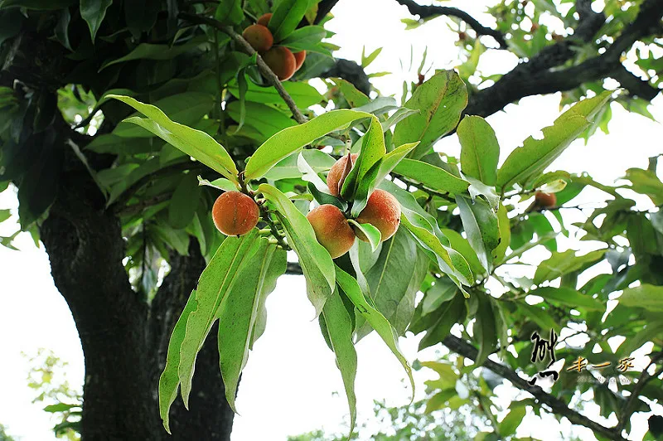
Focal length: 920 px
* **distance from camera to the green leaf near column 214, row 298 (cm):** 107
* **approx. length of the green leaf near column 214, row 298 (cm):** 22
